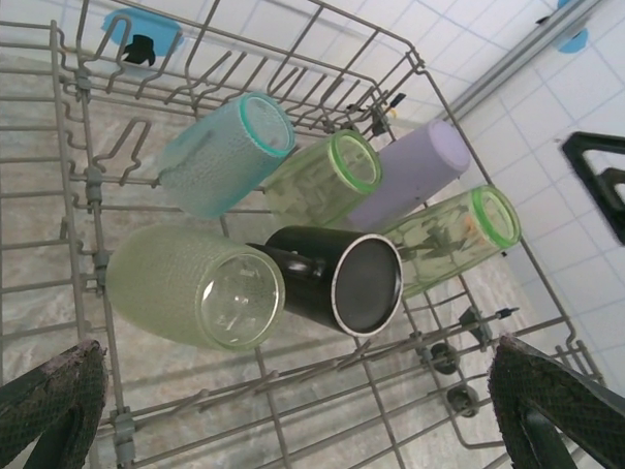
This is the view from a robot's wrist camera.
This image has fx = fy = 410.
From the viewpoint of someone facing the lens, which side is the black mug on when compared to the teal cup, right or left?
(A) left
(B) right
A
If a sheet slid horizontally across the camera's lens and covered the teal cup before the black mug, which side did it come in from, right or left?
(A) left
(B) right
A
